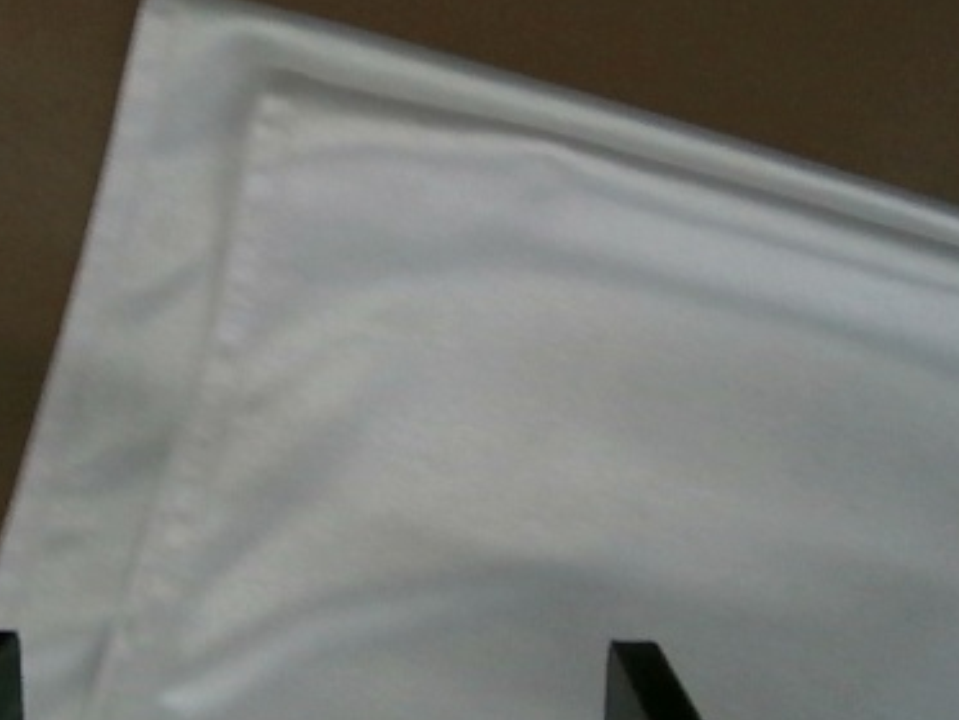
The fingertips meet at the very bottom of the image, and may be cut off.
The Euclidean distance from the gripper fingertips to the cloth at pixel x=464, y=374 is 14 centimeters.
